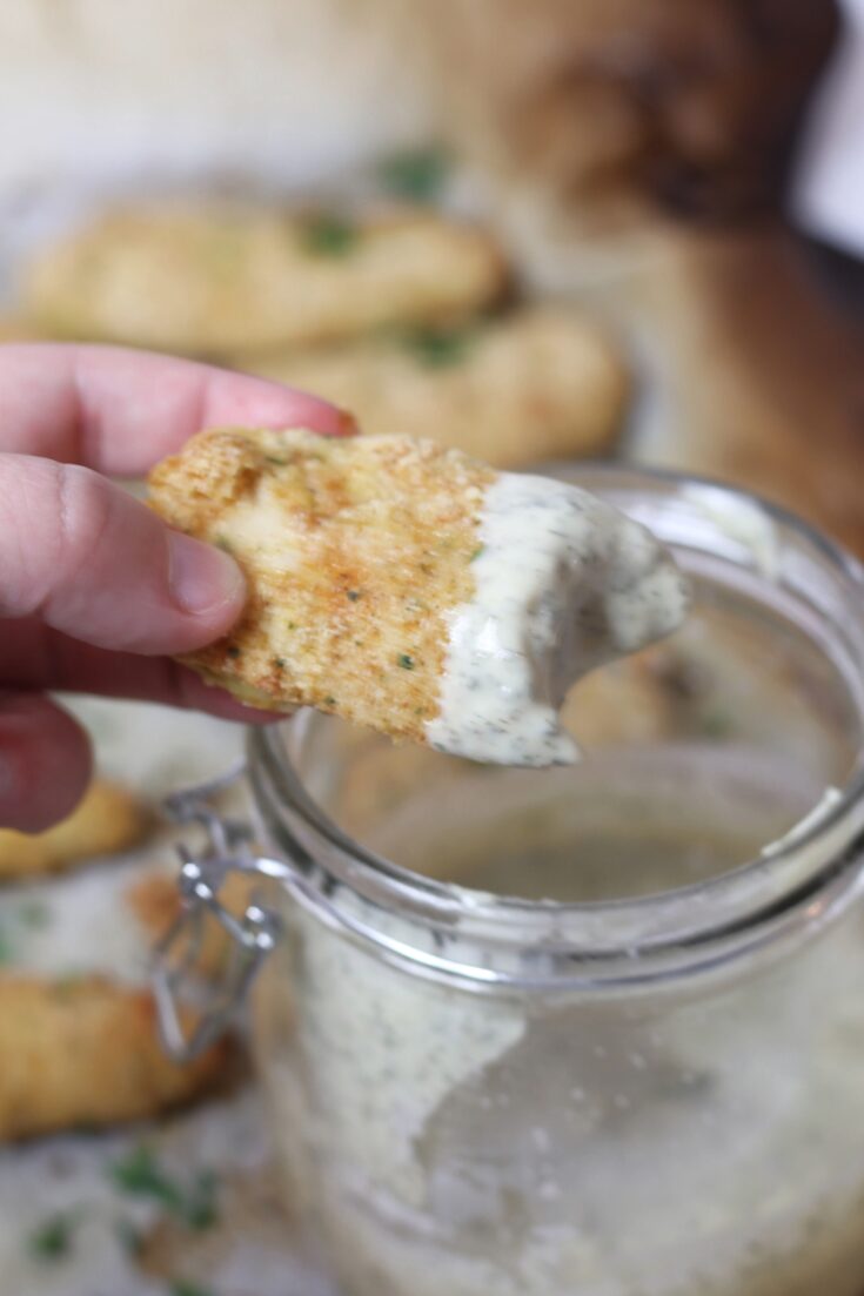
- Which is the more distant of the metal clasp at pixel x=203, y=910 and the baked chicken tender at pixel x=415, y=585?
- the metal clasp
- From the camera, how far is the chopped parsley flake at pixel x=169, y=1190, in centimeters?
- roughly 41.6 cm
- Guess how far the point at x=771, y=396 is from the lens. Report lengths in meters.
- roughly 0.533 m
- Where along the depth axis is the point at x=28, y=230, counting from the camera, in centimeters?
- roughly 57.9 cm
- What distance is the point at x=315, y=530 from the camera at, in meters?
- roughly 0.301 m
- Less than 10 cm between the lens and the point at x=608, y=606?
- no
